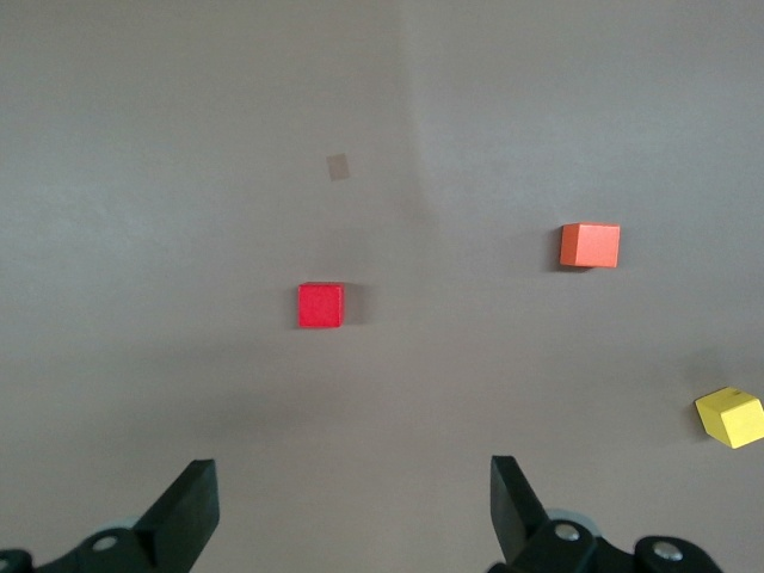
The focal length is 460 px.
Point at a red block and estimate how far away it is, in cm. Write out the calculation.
Location: (319, 299)
Edge pixels: (299, 305), (343, 305)
Size in pixels = 343 - 299 = 44 px
True size: about 5.1 cm
Depth = focal length * true size / size in pixels = 460 * 5.1 / 44 = 53.3 cm
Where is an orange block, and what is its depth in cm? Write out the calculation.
Location: (590, 244)
Edge pixels: (588, 267), (591, 223)
Size in pixels = sqrt((591 - 588)^2 + (267 - 223)^2) = 44 px
True size: about 5.0 cm
Depth = focal length * true size / size in pixels = 460 * 5.0 / 44 = 52.3 cm
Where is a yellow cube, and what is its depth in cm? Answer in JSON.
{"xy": [731, 412], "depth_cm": 54.7}
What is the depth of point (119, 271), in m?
0.57
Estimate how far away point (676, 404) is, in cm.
59.5
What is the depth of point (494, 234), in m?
0.57
